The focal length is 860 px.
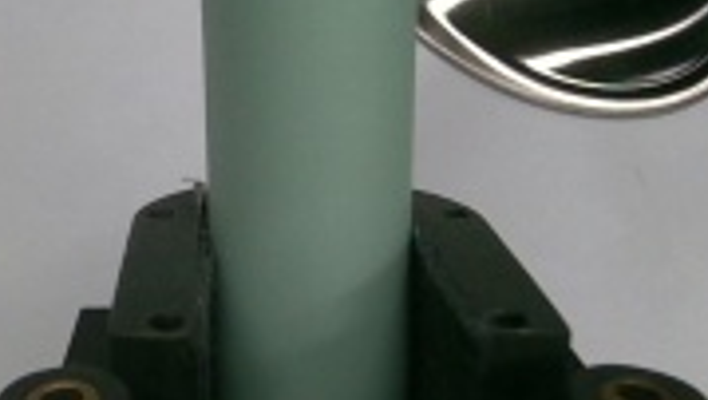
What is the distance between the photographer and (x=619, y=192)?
257 millimetres

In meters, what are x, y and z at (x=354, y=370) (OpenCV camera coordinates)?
(0.000, 0.017, 0.087)

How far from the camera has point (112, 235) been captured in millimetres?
202

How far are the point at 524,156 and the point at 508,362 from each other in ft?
0.604

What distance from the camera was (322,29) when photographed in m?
0.079

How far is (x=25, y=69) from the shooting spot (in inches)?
8.49

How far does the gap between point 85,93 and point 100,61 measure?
0.011 metres

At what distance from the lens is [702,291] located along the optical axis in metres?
0.250

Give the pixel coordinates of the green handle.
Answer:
(310,112)

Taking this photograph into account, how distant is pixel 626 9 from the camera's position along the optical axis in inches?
11.32

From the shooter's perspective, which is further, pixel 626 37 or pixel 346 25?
pixel 626 37

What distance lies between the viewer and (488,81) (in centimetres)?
26.1

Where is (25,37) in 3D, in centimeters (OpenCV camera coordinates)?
(-8.8, -4.4, 22.0)

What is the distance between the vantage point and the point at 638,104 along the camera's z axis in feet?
0.892

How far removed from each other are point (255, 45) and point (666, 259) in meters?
0.197

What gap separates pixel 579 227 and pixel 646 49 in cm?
7.1
